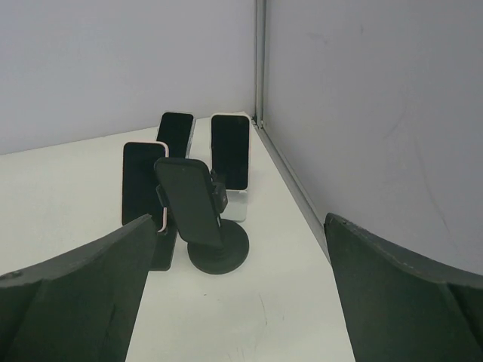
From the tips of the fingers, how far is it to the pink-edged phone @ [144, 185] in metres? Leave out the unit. 0.365
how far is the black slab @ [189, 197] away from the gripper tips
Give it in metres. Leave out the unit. 0.247
